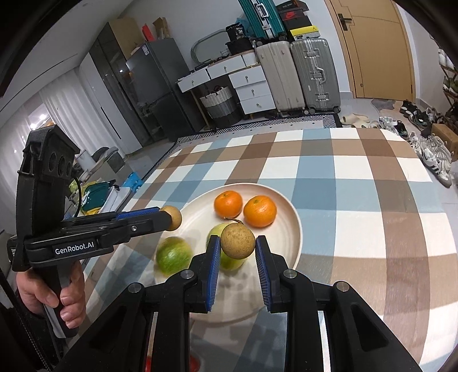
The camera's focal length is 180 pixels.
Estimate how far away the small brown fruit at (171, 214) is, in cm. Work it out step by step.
Real size ≈ 2.6 cm
Opposite edges: (168, 205), (176, 229)
Size in the image = √((176 − 168)² + (229 − 205)²) = 25 px
Depth = focal length × real size ÷ size in the image = 180 × 2.6 ÷ 25 = 18.7 cm
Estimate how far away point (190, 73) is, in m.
1.579
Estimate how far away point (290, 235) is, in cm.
19.5
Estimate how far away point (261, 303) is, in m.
0.143
